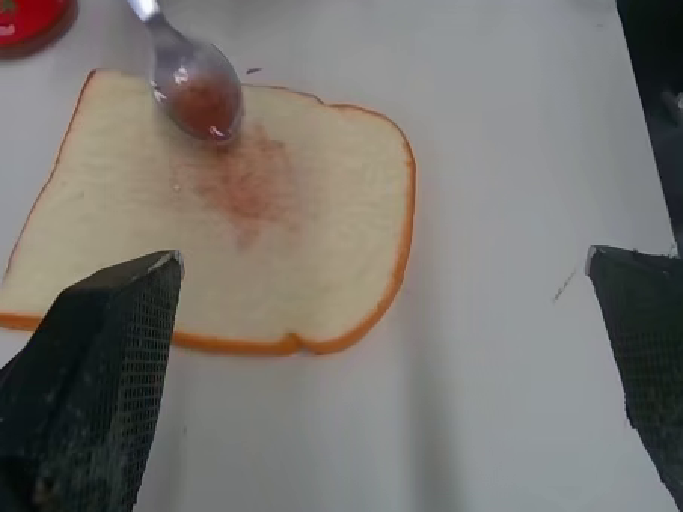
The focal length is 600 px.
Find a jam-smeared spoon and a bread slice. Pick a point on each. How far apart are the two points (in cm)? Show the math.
Jam-smeared spoon: at (181, 79), depth ≈ 20.5 cm
Bread slice: at (210, 219), depth ≈ 21.2 cm
Gap in the image plane ≈ 4.9 cm
Depth gap = 21.2 − 20.5 = 0.7 cm
Straight-line distance = √(gap in the image plane² + depth gap²) = √(4.9² + 0.7²) = 4.9 cm
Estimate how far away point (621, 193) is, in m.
0.23
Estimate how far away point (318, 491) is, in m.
0.18
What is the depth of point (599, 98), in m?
0.25
